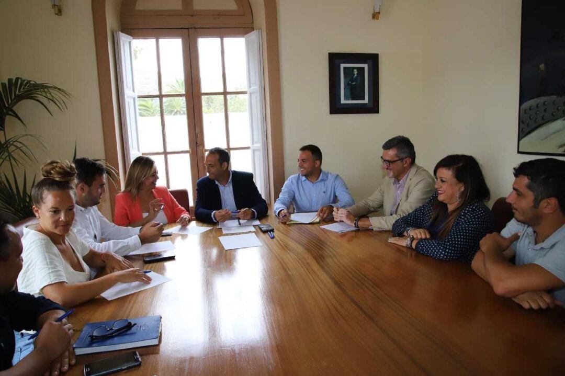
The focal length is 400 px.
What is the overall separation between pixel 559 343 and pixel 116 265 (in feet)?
5.58

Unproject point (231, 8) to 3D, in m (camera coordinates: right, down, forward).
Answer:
(-0.52, -1.82, 4.03)

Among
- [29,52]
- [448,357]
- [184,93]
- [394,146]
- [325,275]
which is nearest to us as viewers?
[448,357]

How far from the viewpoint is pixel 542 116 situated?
2613 millimetres

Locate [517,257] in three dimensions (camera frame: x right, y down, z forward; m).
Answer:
(1.03, 0.30, 1.74)

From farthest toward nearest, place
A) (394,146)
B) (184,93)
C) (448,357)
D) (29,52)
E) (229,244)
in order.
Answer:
(184,93) → (29,52) → (394,146) → (229,244) → (448,357)

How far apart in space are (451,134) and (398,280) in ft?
8.15

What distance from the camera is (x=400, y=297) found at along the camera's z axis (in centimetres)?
145

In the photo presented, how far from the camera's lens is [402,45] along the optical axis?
402cm

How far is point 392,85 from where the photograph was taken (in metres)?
4.07

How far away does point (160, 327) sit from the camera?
1.27 metres

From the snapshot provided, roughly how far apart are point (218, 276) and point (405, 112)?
10.1ft

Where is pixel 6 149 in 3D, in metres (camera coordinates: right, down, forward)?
(-2.19, -0.31, 3.15)

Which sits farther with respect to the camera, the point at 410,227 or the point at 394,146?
the point at 394,146

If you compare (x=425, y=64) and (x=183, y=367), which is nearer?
(x=183, y=367)

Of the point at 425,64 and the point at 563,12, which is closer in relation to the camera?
the point at 563,12

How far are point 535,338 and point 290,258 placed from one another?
107 cm

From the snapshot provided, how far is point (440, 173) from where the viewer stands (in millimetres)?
2053

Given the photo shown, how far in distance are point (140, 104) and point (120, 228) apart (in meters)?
1.93

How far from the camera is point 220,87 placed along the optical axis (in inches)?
163

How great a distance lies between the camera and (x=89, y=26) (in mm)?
3494

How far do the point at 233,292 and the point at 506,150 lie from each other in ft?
8.02

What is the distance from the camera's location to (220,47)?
13.4 feet
